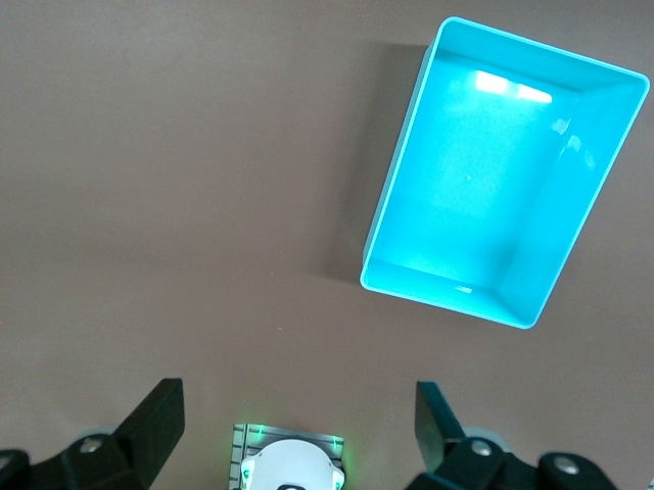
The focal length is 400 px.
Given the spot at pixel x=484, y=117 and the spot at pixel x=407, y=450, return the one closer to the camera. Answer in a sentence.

Comparing the spot at pixel x=484, y=117 with the spot at pixel x=407, y=450, the nearer to the camera is the spot at pixel x=484, y=117.

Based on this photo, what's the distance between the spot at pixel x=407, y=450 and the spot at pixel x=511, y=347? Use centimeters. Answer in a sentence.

distance from the spot at pixel x=407, y=450 to the spot at pixel x=511, y=347 is roughly 26.2 cm

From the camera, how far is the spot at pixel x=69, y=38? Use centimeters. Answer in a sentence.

The distance between the lens and the spot at pixel x=69, y=38 is 50.9 cm.

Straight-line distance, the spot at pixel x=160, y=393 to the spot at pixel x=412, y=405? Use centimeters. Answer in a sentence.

A straight line from the spot at pixel x=160, y=393 to the spot at pixel x=412, y=405 would be 61.5 cm long.

